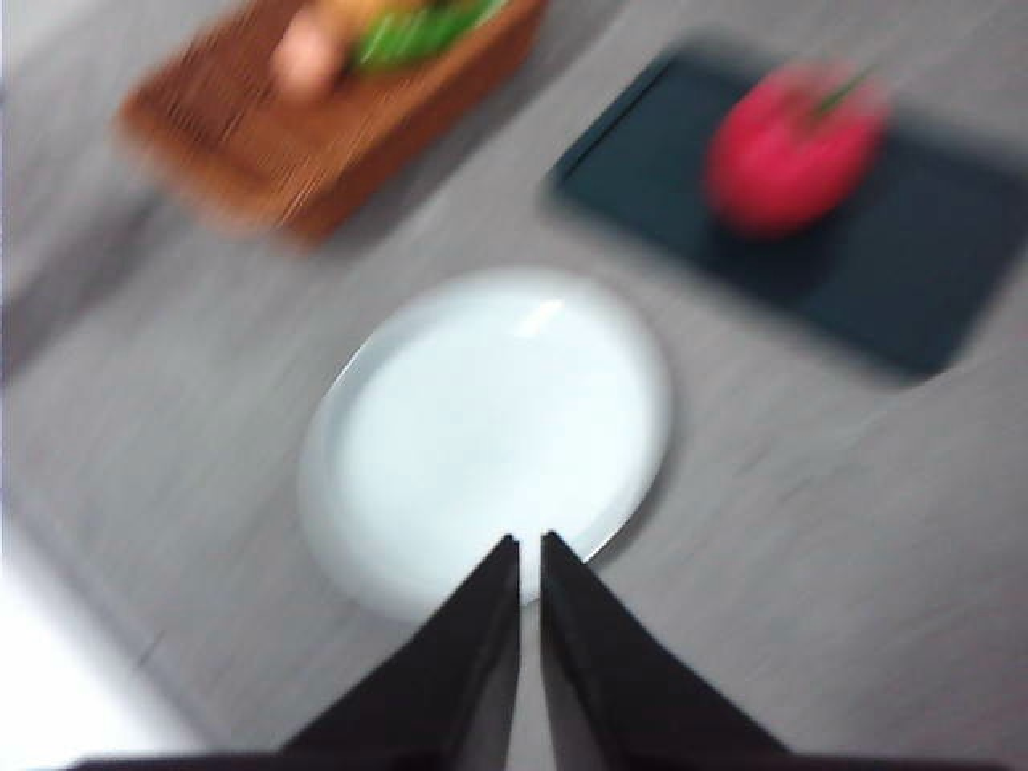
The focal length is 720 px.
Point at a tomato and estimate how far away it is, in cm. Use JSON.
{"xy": [794, 148], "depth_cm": 38.0}
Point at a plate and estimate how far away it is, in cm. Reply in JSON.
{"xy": [505, 408], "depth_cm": 40.2}
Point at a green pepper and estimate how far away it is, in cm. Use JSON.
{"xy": [397, 40], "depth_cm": 52.5}
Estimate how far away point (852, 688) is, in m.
0.308
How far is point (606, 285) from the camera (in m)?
0.438
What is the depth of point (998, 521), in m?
0.333
